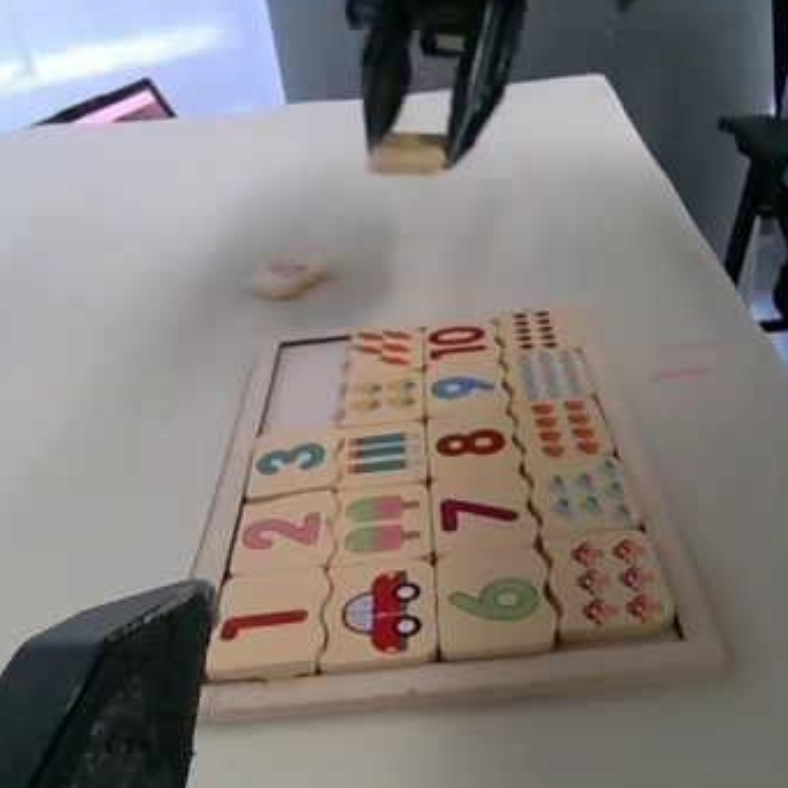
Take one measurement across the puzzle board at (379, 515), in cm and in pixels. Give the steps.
Actual span ≈ 13.3 cm
Endpoints: (206, 529), (659, 493)
Span in the image = sqrt((659 - 206)^2 + (529 - 493)^2) = 454 px
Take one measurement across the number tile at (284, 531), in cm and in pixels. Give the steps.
Actual span ≈ 2.7 cm
Endpoints: (238, 537), (330, 527)
Span in the image = sqrt((330 - 238)^2 + (537 - 527)^2) = 93 px
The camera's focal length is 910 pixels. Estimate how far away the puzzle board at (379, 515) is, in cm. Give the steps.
Distance from the camera = focal length * actual span / span in the image = 910 * 13.3 / 454 = 26.7 cm
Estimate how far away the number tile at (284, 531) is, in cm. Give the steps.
Distance from the camera = focal length * actual span / span in the image = 910 * 2.7 / 93 = 26.4 cm
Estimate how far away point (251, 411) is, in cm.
32.2
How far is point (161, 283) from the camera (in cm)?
43.9
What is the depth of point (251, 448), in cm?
30.0
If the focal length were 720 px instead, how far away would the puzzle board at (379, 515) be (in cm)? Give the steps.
Distance from the camera = focal length * actual span / span in the image = 720 * 13.3 / 454 = 21.1 cm
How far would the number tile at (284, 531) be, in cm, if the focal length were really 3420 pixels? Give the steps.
Distance from the camera = focal length * actual span / span in the image = 3420 * 2.7 / 93 = 99.3 cm
